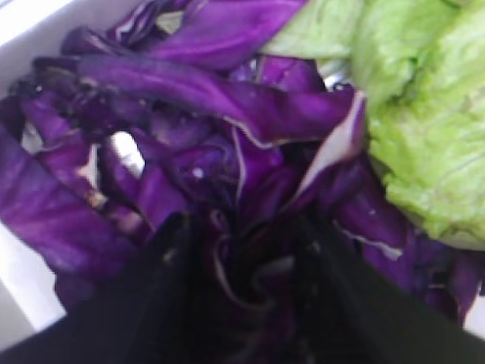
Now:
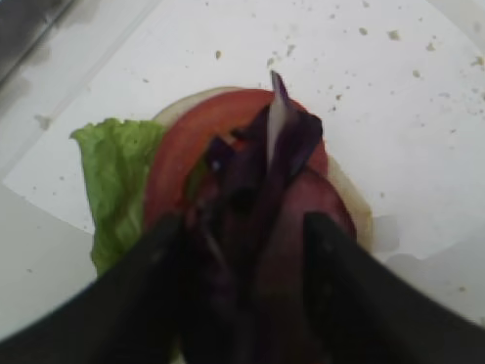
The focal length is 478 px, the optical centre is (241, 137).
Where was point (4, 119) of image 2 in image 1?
out of view
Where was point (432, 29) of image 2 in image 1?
out of view
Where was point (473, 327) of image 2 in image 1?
on the gripper
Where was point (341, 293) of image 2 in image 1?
on the gripper
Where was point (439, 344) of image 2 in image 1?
on the gripper
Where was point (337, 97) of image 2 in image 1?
out of view
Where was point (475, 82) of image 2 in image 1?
out of view
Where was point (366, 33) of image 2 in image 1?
out of view
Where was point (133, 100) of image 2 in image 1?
out of view
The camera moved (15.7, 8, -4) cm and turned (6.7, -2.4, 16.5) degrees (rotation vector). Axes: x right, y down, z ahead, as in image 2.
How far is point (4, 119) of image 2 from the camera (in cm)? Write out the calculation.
Match in image 1: out of view, so can't triangulate
Depth ≈ 17.7 cm
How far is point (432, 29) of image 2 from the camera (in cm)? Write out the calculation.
Match in image 1: out of view, so can't triangulate
Depth ≈ 17.2 cm
